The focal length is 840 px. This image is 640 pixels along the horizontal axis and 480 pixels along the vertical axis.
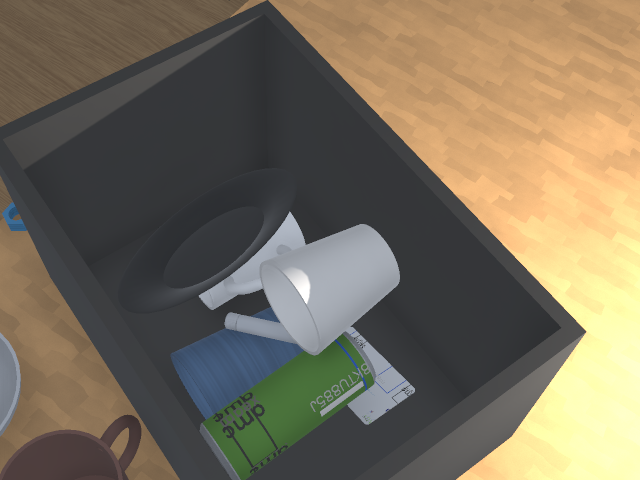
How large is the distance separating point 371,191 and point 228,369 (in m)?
0.190

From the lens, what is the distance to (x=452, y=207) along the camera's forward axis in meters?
0.616

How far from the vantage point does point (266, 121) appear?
0.832 meters

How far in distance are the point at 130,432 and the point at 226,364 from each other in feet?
0.312

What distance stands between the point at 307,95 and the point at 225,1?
5.160 ft

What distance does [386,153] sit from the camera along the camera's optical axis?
2.144ft

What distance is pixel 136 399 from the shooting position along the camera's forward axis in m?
0.669

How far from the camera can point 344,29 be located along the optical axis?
3.311 feet

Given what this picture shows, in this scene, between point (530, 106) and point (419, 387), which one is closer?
point (419, 387)

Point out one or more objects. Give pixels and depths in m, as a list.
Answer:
- cup (329, 284): 0.607 m
- mug (75, 455): 0.671 m

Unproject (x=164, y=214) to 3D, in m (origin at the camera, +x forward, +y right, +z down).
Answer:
(0.842, -0.155, -0.025)

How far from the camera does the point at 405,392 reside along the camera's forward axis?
0.699 m

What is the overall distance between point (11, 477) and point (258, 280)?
0.253 m

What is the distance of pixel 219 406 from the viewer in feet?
2.245

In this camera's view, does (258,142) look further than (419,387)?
Yes

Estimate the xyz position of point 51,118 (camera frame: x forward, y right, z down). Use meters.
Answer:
(0.648, -0.206, -0.093)

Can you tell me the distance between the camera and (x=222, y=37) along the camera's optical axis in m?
0.701

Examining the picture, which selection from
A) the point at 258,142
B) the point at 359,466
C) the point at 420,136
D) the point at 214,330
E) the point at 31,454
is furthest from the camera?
the point at 420,136
